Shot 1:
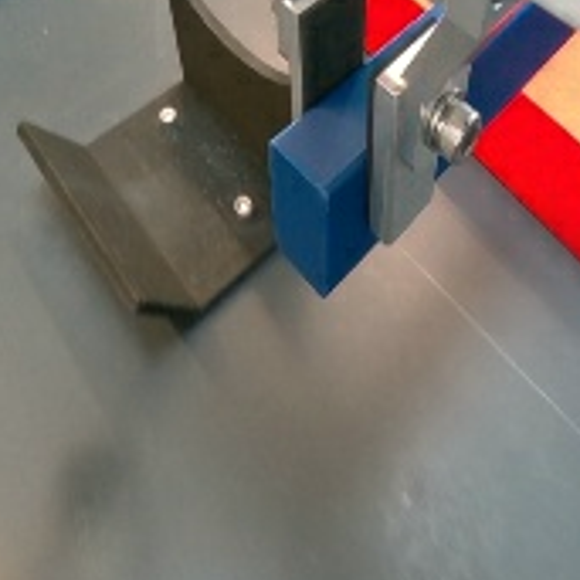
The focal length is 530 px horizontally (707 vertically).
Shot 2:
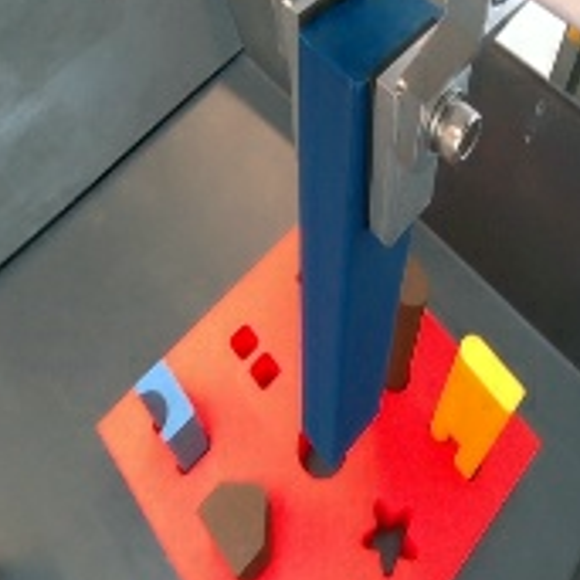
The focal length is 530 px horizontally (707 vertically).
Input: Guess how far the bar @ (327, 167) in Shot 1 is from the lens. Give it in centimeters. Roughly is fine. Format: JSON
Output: {"value_cm": 14}
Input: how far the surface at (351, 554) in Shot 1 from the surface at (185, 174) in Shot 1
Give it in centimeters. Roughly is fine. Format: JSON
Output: {"value_cm": 18}
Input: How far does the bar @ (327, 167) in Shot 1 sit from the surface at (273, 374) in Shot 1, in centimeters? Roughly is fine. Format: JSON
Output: {"value_cm": 13}
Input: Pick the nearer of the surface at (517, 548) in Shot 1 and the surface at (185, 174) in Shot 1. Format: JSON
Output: {"value": "surface at (517, 548) in Shot 1"}
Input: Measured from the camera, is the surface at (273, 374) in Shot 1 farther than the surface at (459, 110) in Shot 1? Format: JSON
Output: {"value": true}
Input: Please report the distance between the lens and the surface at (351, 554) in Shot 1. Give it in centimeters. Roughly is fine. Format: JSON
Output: {"value_cm": 22}
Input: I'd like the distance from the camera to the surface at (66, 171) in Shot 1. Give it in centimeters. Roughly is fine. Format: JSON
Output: {"value_cm": 28}
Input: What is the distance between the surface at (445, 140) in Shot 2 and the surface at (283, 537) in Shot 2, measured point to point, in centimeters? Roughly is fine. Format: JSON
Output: {"value_cm": 30}
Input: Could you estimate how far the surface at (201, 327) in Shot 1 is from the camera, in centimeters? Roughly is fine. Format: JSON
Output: {"value_cm": 27}
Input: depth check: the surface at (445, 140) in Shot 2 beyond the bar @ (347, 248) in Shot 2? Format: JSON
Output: {"value": false}
